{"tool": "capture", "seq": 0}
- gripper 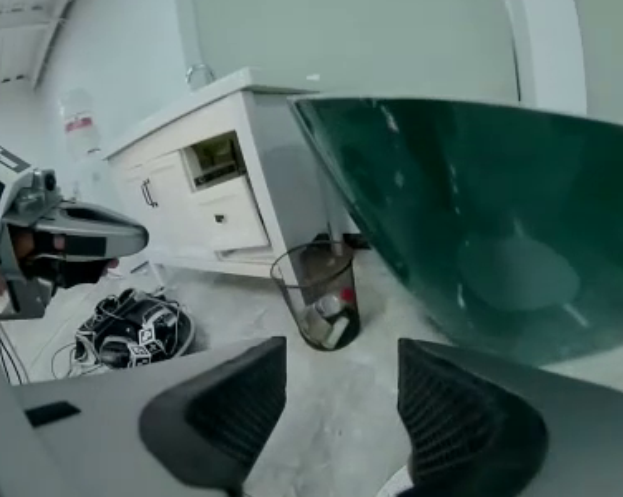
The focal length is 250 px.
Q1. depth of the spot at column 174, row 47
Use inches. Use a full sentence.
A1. The distance between the lens and the spot at column 174, row 47 is 42.2 inches.

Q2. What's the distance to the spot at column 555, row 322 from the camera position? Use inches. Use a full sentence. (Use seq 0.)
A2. Judging by eye, the spot at column 555, row 322 is 13.4 inches from the camera.

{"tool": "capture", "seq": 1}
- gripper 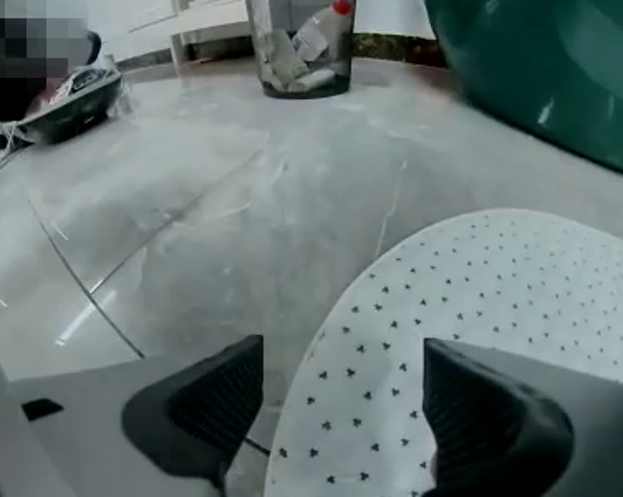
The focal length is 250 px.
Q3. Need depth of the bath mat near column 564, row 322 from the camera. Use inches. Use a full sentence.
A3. The depth at the bath mat near column 564, row 322 is 4.6 inches.

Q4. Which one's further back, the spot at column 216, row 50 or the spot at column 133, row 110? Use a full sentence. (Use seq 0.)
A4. Of the spot at column 216, row 50 and the spot at column 133, row 110, the one farther from the camera is the spot at column 133, row 110.

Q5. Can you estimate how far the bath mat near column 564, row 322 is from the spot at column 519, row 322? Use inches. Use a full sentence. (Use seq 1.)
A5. Taking depth into account, the spot at column 519, row 322 and the bath mat near column 564, row 322 are 1.5 inches apart.

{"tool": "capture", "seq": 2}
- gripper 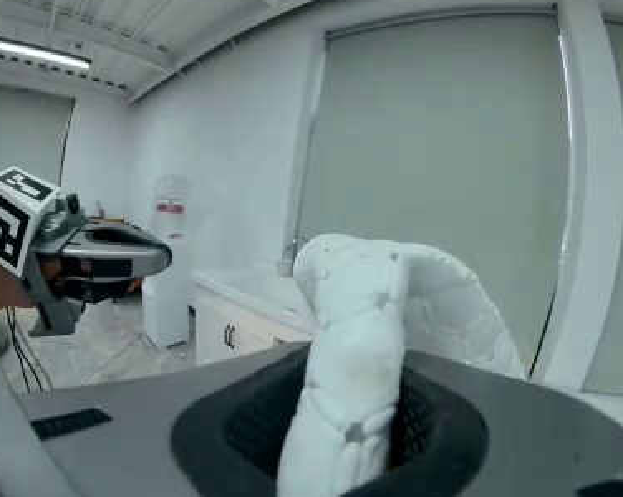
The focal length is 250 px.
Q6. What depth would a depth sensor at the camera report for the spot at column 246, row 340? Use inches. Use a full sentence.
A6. Looking through the camera, the spot at column 246, row 340 is about 45.8 inches away.

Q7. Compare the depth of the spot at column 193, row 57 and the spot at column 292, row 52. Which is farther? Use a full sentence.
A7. In this photo, of the spot at column 193, row 57 and the spot at column 292, row 52, the more distant one is the spot at column 193, row 57.

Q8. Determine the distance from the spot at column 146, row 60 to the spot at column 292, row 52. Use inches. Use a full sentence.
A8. A string stretched from the spot at column 146, row 60 to the spot at column 292, row 52 would measure 75.5 inches.

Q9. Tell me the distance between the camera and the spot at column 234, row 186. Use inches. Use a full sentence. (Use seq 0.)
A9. The estimated depth of the spot at column 234, row 186 from the camera is 28.3 inches.

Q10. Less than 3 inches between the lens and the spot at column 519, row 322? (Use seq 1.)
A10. No.

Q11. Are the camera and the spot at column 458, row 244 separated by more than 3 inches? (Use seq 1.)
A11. Yes.

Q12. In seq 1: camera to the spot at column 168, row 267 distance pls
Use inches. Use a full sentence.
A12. The spot at column 168, row 267 sits 7.0 inches from the camera.

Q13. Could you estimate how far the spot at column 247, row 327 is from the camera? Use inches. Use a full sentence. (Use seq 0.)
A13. The spot at column 247, row 327 appears at a camera distance of 35.5 inches.

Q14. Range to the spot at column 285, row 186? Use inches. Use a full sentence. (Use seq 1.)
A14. The depth at the spot at column 285, row 186 is 9.2 inches.

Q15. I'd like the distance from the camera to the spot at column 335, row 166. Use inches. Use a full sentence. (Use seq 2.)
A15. The distance from the camera to the spot at column 335, row 166 is 59.0 inches.

